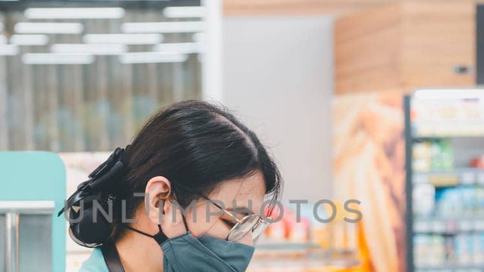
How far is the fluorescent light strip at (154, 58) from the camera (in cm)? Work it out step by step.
Edges: (120, 58), (188, 58)
True size ≈ 38.8 cm
Apparent size = 188 − 120 = 68 px
Focal length ≈ 1100 px
Distance from the camera = focal length × true size / apparent size = 1100 × 38.8 / 68 = 627.6 cm
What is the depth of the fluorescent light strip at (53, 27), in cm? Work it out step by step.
Edges: (14, 27), (83, 28)
True size ≈ 38.9 cm
Apparent size = √((83 − 14)² + (28 − 27)²) = 69 px
Distance from the camera = focal length × true size / apparent size = 1100 × 38.9 / 69 = 620.1 cm
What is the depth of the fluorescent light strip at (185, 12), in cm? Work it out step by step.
Edges: (162, 11), (202, 11)
True size ≈ 23.0 cm
Apparent size = 202 − 162 = 40 px
Distance from the camera = focal length × true size / apparent size = 1100 × 23.0 / 40 = 632.5 cm
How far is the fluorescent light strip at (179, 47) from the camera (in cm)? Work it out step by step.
Edges: (156, 50), (201, 48)
True size ≈ 26.0 cm
Apparent size = √((201 − 156)² + (50 − 48)²) = 45 px
Distance from the camera = focal length × true size / apparent size = 1100 × 26.0 / 45 = 635.6 cm
